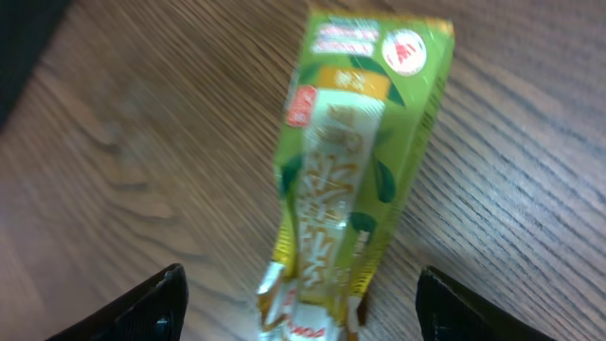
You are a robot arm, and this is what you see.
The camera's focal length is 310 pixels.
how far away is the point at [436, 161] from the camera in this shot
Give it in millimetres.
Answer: 137 mm or so.
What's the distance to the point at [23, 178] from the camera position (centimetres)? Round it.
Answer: 23 cm.
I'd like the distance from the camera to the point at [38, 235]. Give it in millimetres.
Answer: It's roughly 220 mm from the lens.
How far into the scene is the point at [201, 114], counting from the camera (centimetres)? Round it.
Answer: I'd say 18 cm.
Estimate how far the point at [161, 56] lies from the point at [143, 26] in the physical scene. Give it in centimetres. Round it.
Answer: roughly 3 cm
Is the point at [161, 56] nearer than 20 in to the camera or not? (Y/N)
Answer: Y.
